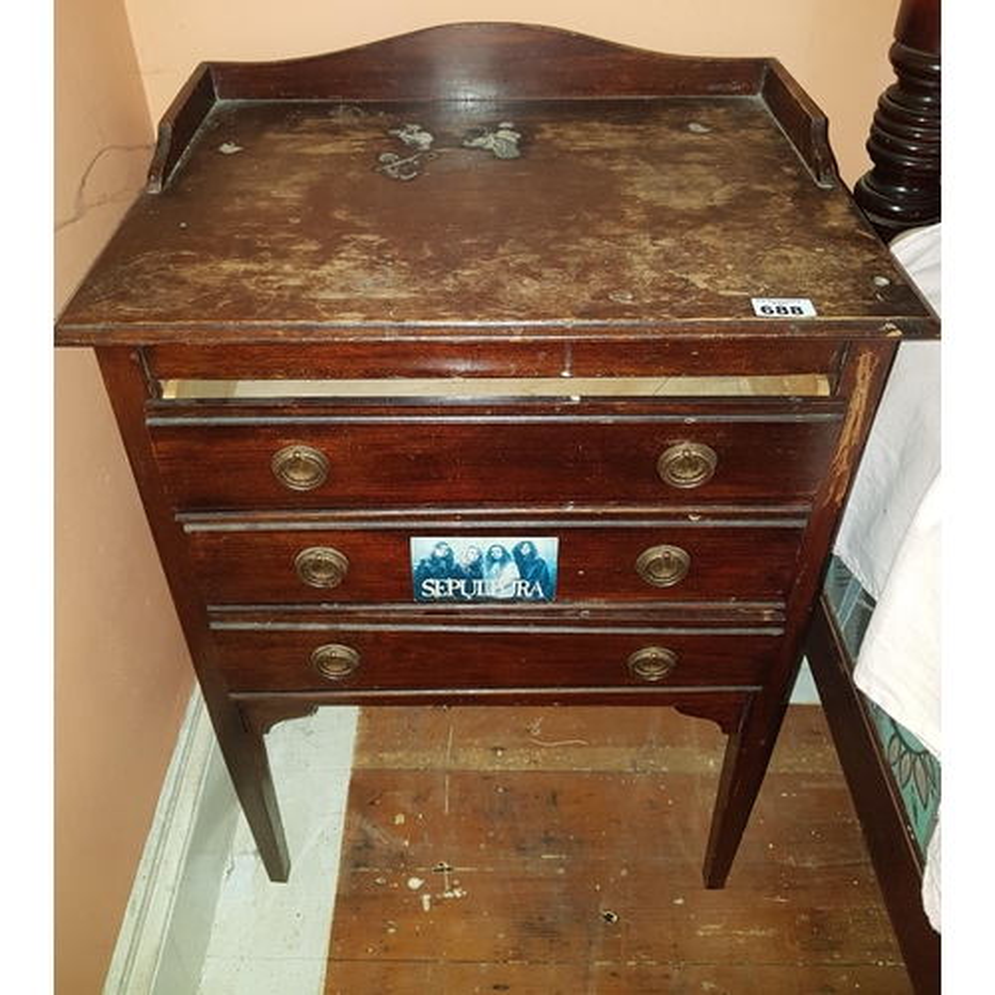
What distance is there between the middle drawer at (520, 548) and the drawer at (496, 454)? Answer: About 8.5 cm.
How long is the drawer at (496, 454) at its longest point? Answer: 44.4 cm, roughly.
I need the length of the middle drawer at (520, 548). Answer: I make the middle drawer at (520, 548) about 42.2 cm.
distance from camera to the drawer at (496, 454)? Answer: I'd estimate 93.6 cm.
